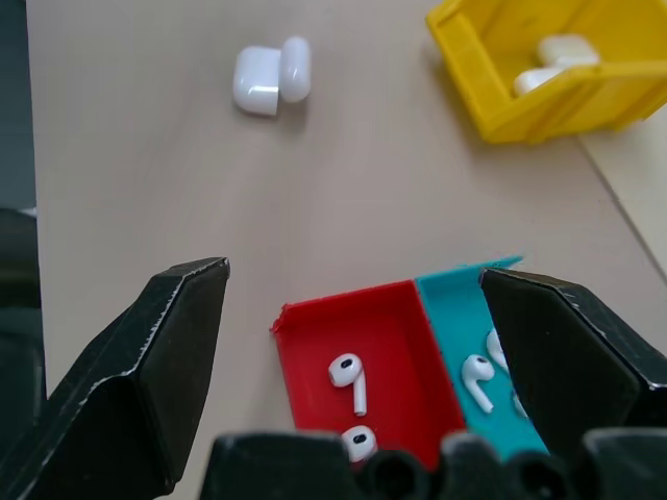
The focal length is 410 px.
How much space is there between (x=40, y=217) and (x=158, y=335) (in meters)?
0.201

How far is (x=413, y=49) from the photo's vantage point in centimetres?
33.6

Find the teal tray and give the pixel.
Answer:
(469, 313)

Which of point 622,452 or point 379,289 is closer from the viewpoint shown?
point 622,452

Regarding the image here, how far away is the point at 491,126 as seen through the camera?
27.9cm

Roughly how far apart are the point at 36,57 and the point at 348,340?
0.264 m

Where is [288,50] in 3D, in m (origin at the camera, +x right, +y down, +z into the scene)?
(-0.026, -0.131, 0.268)

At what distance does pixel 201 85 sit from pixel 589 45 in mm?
324

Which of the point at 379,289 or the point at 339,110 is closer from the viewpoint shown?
the point at 379,289

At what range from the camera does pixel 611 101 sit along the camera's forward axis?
0.295 metres

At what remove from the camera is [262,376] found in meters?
0.202

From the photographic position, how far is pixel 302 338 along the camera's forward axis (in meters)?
0.215

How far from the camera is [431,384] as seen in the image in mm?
209

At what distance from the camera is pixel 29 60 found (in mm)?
257

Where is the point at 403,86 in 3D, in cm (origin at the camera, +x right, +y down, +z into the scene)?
(5.8, -12.5, 31.4)

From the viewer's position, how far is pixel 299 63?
0.864ft

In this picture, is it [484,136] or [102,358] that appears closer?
[102,358]

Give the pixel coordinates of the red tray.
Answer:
(354, 339)

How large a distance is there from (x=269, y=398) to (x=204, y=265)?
0.128 metres

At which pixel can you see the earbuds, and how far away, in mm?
(348,380), 205 mm
